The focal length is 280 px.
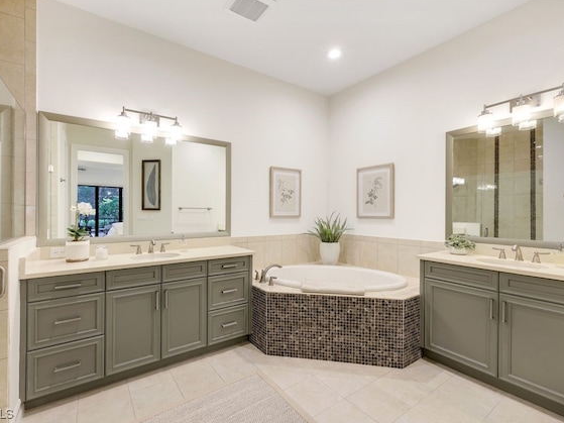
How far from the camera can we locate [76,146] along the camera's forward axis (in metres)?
2.28

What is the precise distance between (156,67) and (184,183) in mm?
1171

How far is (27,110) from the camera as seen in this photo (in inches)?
78.7

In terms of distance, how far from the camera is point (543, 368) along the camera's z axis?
190 cm

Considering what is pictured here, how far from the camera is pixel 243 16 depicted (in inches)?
95.0

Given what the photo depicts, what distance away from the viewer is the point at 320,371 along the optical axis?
2272mm

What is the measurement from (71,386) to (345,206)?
3331mm

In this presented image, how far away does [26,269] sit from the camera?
68.0 inches

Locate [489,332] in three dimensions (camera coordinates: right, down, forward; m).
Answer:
(1.53, 0.90, 2.14)

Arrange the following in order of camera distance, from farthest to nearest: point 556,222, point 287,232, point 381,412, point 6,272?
1. point 287,232
2. point 556,222
3. point 381,412
4. point 6,272

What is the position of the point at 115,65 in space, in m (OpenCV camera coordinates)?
(-1.54, -1.35, 2.44)

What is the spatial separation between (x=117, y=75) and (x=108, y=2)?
0.55 metres

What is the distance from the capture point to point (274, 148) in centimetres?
355

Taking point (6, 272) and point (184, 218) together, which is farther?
point (184, 218)

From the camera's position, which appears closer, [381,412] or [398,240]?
[381,412]

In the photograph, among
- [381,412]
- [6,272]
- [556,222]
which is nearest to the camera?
[6,272]

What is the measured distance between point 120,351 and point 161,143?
1.87m

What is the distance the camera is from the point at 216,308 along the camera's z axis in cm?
249

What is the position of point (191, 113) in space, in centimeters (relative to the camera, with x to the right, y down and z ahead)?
(-98, -105, 288)

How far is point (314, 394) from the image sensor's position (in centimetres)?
198

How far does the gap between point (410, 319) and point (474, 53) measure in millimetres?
2527

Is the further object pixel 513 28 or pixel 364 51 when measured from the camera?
pixel 364 51

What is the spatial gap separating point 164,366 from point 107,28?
9.90 feet
